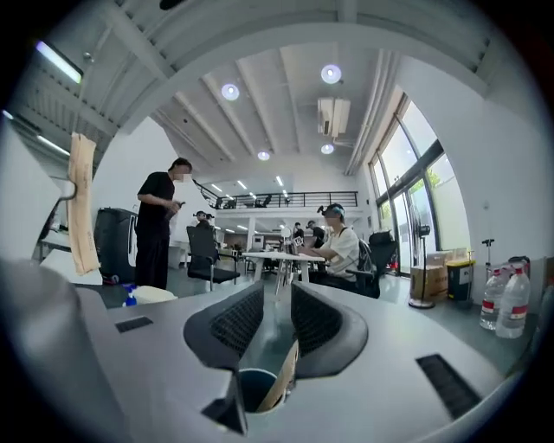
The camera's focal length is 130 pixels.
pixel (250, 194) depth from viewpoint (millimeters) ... 7280
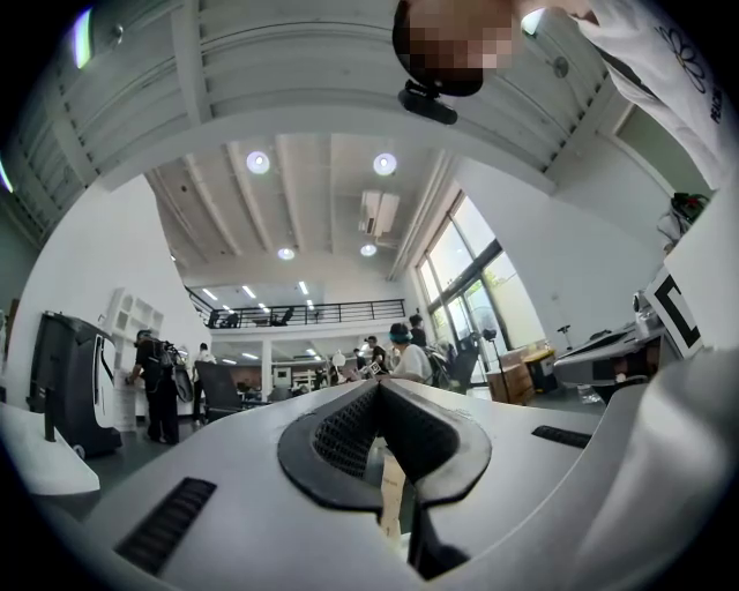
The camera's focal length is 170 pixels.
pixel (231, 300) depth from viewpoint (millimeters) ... 5865
